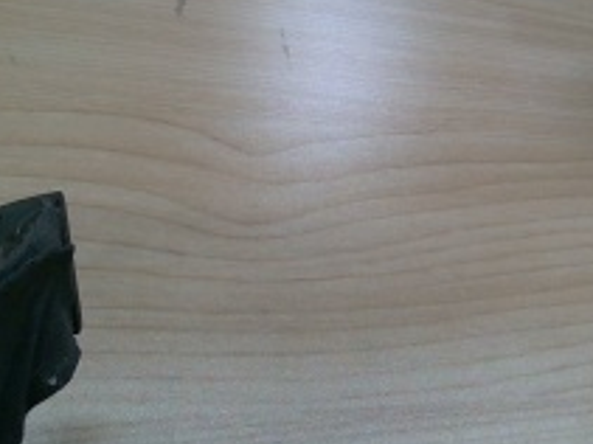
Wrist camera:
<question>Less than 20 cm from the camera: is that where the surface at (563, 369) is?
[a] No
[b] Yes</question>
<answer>b</answer>
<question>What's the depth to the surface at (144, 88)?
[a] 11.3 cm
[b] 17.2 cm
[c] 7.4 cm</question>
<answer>b</answer>
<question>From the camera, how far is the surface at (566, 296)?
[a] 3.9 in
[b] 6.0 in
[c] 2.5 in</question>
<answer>b</answer>
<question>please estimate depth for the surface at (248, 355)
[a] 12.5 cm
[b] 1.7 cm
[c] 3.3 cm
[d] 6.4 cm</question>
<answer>a</answer>
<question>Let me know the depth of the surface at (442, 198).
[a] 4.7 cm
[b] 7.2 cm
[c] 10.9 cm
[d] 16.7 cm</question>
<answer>d</answer>
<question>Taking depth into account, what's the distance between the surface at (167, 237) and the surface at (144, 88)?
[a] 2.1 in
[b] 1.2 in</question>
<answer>a</answer>
